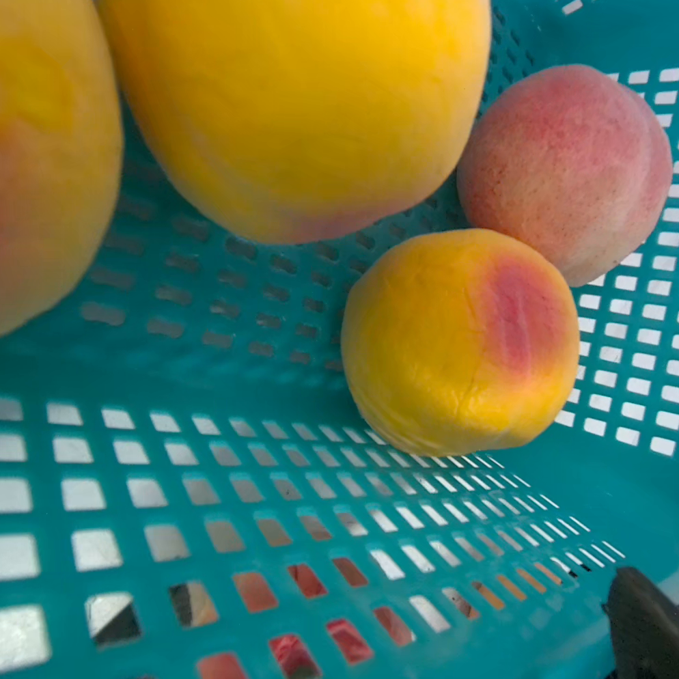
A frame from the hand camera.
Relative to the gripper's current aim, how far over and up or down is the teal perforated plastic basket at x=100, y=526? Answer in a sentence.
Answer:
The offset is 2.1 inches to the left and 0.7 inches up.
